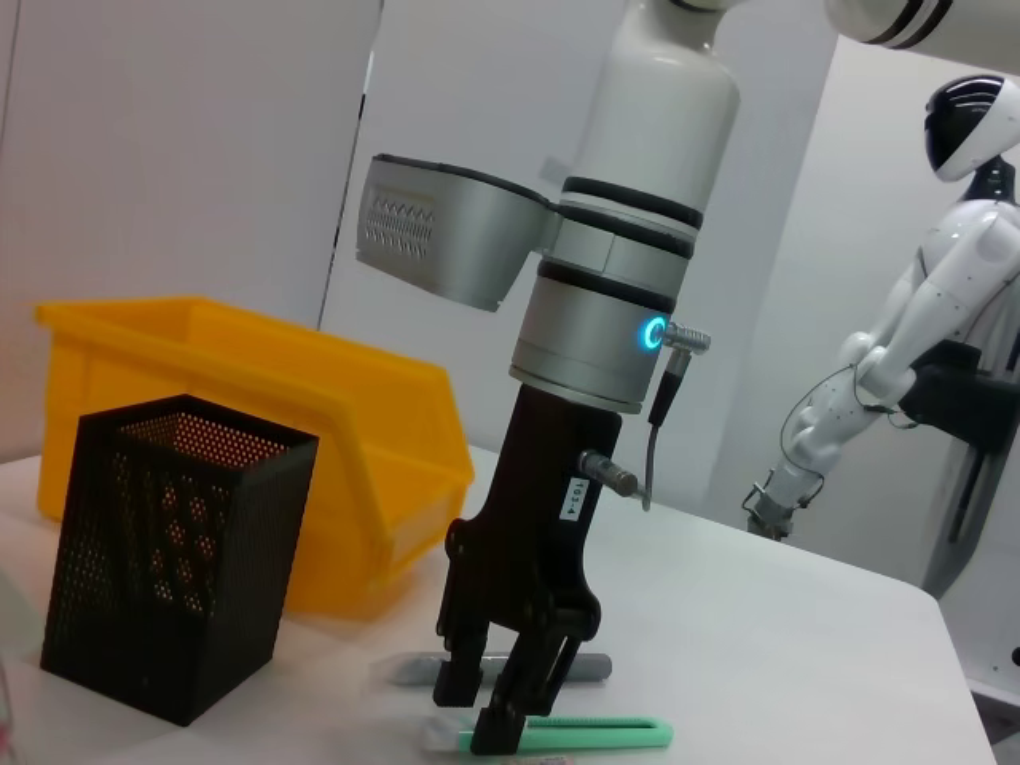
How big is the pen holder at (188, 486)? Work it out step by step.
Actual size ≈ 13.4 cm
Edge pixels: (138, 709), (206, 402)
Size in the image = √((206 - 138)² + (709 - 402)²) = 314 px
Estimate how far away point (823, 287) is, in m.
2.43
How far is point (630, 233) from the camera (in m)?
0.36
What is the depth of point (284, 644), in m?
0.47
